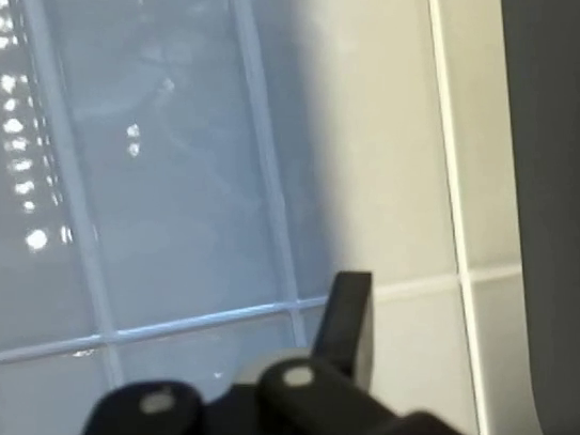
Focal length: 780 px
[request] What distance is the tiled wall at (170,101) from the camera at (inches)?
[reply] Roughly 17.5 in.
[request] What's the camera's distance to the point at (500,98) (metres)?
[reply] Roughly 0.452 m.
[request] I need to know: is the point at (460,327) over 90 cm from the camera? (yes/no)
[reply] No.
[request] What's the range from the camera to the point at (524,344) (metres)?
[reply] 0.482 m.
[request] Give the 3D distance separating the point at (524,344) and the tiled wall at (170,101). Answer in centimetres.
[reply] Just about 25.9 cm.
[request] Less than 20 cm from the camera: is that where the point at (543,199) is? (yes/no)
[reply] No.
